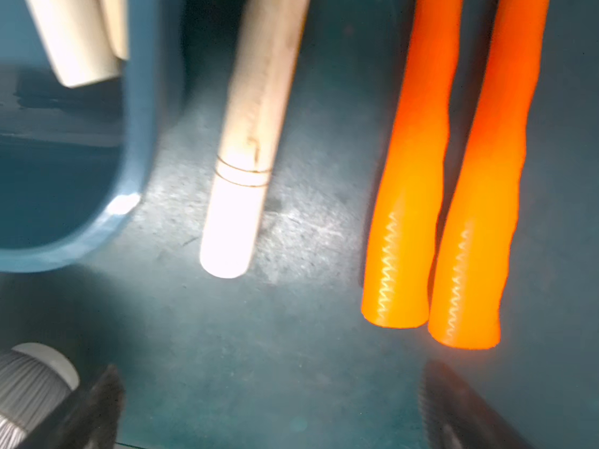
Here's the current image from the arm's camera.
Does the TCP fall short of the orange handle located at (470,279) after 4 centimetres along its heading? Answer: yep
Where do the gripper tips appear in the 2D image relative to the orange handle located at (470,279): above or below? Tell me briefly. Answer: The gripper tips appear below the orange handle located at (470,279) in the 2D image.
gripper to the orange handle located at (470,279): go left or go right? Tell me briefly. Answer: Horizontally, the orange handle located at (470,279) is offset from the gripper to the right.
